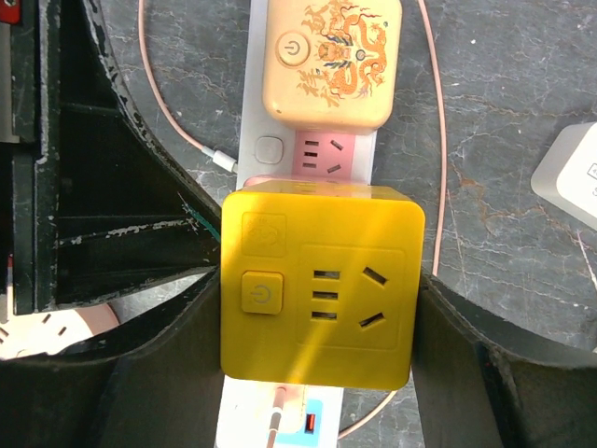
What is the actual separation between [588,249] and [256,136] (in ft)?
0.737

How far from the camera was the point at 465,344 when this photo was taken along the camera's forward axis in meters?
0.079

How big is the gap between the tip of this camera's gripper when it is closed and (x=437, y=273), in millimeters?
144

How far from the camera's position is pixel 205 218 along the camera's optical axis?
0.159 metres

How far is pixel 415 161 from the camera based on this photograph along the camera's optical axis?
0.838ft

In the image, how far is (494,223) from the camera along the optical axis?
25.5 centimetres

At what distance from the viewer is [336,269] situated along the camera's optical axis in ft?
0.386

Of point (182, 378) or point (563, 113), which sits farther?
point (563, 113)

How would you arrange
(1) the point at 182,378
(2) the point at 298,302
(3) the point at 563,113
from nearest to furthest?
(1) the point at 182,378 < (2) the point at 298,302 < (3) the point at 563,113

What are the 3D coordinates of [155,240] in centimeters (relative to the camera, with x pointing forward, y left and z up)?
(14.9, 5.1, -0.6)

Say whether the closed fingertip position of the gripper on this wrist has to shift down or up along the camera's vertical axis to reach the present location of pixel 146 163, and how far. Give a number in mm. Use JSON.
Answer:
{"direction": "up", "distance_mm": 37}

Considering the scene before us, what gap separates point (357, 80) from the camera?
16.8 centimetres

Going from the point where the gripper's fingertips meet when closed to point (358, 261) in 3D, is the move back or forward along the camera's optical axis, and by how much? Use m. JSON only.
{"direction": "back", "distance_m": 0.032}

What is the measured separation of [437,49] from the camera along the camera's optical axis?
0.245 m

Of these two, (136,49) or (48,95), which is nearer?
(48,95)

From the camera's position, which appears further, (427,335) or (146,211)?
(146,211)

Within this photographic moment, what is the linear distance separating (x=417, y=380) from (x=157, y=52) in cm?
24.8

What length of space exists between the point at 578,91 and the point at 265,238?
23.7 centimetres

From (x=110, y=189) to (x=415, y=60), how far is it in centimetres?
19.8

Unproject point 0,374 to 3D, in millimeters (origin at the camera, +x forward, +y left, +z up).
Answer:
(45, 32, -16)

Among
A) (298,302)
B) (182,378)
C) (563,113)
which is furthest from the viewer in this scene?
(563,113)

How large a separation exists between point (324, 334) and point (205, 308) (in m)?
0.036

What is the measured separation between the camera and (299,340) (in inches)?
4.79

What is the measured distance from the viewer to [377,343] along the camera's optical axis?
0.394 feet

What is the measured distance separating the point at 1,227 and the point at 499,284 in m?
0.263

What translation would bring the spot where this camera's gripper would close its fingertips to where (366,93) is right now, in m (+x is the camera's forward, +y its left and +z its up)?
(0.019, -0.021, 0.072)

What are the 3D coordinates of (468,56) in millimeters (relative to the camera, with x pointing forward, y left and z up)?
(244, -106, 104)
